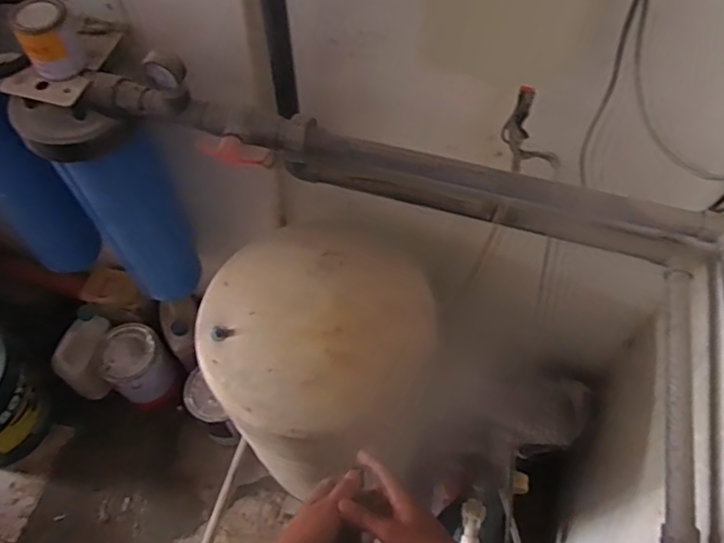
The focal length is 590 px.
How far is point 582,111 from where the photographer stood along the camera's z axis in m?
0.73

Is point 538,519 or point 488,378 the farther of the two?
point 538,519

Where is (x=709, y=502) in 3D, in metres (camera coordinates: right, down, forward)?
(0.424, 0.283, 0.727)

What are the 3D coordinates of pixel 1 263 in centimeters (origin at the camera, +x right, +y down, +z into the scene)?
(-101.7, -2.2, 165.7)

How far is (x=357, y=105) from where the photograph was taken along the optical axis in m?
0.85

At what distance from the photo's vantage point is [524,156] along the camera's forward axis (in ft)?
2.58

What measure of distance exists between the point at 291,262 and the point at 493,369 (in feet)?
1.82

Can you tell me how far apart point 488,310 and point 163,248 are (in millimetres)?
692

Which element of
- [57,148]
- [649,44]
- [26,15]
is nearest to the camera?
[649,44]

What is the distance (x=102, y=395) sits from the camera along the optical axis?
1629mm

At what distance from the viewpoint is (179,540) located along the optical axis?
145.2 centimetres

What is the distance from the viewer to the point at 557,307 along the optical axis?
3.969 ft

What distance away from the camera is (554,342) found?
1.23 meters

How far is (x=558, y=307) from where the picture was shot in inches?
47.56

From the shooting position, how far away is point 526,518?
1449mm

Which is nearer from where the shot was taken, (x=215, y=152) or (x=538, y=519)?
(x=215, y=152)

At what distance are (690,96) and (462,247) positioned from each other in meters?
0.52

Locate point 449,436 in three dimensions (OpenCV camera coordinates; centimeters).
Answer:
(19.0, 35.8, 127.9)

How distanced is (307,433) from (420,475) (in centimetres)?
50.6

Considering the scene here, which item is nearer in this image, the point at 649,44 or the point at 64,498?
the point at 649,44

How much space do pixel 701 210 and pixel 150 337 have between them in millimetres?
1249

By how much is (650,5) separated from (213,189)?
2.649ft

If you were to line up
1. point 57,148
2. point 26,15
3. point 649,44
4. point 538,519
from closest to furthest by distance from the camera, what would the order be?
point 649,44
point 26,15
point 57,148
point 538,519
